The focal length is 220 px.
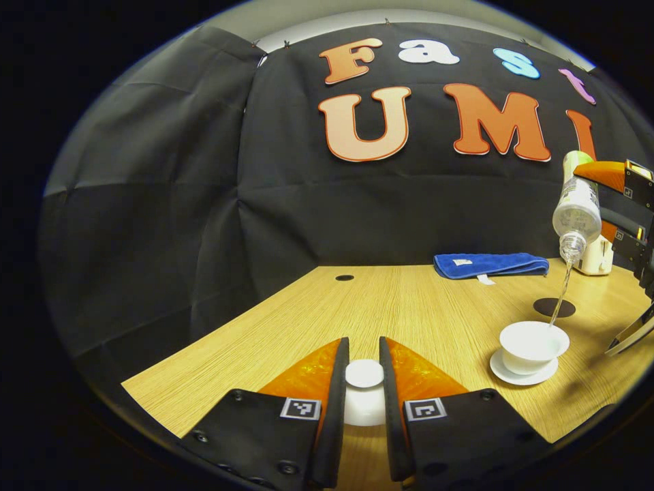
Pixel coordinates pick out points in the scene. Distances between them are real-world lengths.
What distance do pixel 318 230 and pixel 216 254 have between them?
0.36 meters

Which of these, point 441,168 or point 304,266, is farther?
point 304,266

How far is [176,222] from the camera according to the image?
475mm

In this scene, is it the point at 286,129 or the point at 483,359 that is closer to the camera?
the point at 483,359

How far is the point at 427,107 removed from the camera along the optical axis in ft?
1.67

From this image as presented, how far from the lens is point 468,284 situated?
0.48 metres

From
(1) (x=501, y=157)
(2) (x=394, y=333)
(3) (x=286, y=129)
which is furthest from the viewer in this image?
(3) (x=286, y=129)

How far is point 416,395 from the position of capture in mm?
70

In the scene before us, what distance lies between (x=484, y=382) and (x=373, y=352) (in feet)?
0.53

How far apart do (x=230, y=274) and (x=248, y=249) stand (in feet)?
0.42

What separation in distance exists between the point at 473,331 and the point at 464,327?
0.02 m

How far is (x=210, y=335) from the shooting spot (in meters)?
0.33

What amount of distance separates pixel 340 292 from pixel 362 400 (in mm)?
470

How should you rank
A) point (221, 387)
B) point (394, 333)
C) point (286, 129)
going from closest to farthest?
point (221, 387), point (394, 333), point (286, 129)

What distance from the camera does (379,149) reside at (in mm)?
619

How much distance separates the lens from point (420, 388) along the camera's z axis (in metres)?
0.07

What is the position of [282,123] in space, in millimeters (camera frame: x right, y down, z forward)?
(-182, -498, 671)

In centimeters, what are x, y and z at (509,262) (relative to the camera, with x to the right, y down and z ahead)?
(53.8, 5.5, 48.2)

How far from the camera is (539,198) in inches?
17.11

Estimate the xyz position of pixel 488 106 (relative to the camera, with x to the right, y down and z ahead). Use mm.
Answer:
(480, -520, 409)

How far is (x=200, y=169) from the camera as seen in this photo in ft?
1.74

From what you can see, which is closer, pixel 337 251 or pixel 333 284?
pixel 333 284

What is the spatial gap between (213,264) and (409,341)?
57.0 centimetres
